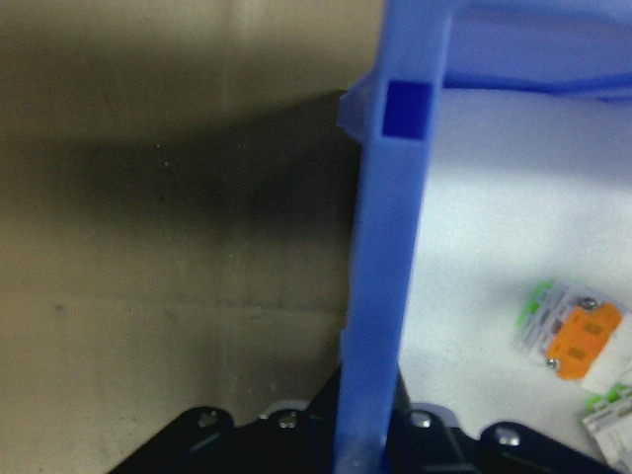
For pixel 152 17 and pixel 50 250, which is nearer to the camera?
pixel 152 17

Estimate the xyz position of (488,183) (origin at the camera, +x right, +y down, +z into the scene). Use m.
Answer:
(0.085, -0.027, 0.230)

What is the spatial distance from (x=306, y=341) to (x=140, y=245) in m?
0.104

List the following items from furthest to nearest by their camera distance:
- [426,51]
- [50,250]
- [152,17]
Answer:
[50,250]
[152,17]
[426,51]

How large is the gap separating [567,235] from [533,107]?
0.223 ft

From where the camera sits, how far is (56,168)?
0.735 feet

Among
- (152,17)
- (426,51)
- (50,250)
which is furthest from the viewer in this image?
(50,250)

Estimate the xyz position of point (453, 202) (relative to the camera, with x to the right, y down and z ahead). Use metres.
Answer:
(0.068, -0.018, 0.232)

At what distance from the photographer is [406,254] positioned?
0.103 meters

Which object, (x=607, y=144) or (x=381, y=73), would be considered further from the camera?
(x=607, y=144)

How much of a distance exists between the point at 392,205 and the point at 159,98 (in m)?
0.162

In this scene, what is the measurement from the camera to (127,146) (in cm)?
22.3

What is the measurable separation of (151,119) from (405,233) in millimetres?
166

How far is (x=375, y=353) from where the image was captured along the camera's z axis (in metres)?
0.109

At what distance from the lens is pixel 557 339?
0.242 m

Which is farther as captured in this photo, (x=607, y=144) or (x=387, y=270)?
(x=607, y=144)

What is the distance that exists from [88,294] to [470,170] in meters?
0.209

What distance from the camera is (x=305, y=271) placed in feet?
0.811

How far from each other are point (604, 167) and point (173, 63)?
216 millimetres

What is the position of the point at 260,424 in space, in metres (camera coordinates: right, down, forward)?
(-0.014, 0.045, 0.110)

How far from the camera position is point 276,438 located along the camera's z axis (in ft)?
0.346

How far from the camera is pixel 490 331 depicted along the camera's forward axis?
0.250 metres

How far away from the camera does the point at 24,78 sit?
0.212 metres
